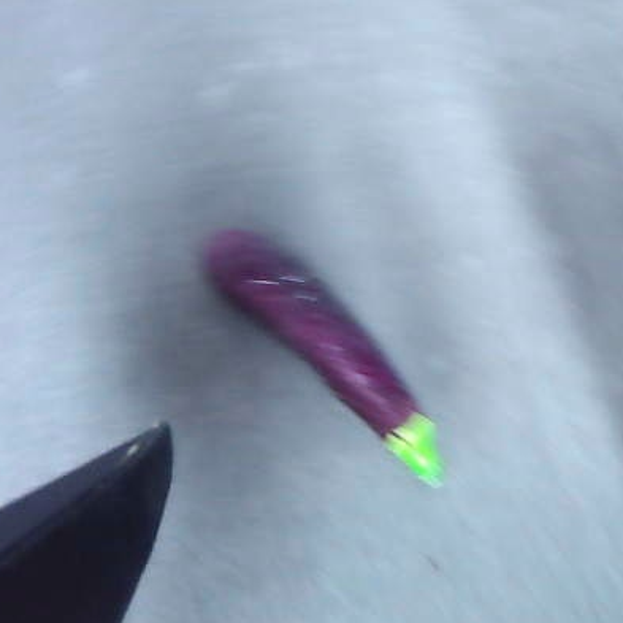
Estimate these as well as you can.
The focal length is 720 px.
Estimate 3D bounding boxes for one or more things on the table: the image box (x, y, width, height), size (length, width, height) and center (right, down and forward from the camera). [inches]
purple toy eggplant: [204, 230, 238, 255]; [6.8, 1.5, 1.5]; [0.4, 0.9, 15.3] in

